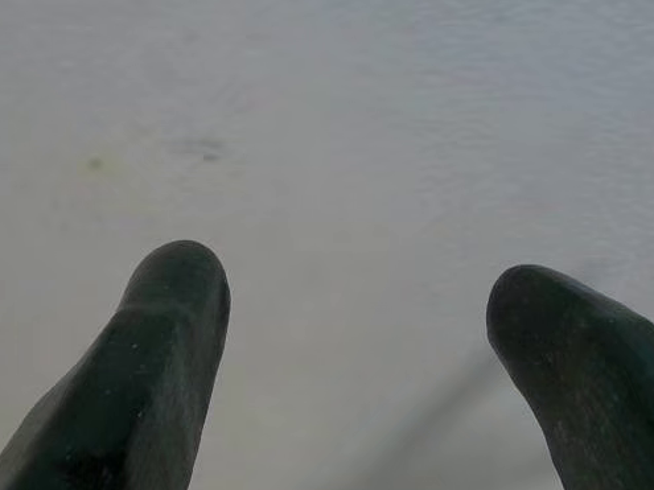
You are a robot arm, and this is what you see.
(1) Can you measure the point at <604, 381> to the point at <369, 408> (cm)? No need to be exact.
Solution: 38
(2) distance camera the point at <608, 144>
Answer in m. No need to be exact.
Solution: 0.26
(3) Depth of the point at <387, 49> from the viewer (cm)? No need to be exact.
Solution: 26
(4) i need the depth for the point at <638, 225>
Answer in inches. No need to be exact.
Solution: 11
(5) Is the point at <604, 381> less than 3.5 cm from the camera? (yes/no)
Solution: No
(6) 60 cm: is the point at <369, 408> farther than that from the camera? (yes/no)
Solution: No
